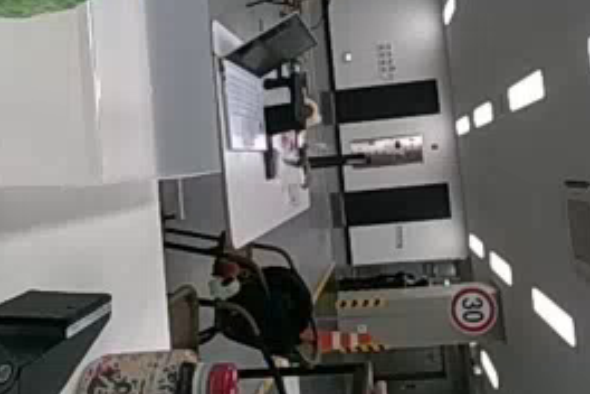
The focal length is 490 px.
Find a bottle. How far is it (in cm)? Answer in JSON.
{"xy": [150, 379], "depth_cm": 41.1}
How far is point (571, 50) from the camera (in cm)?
391.1
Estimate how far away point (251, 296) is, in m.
1.75
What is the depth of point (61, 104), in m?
0.33
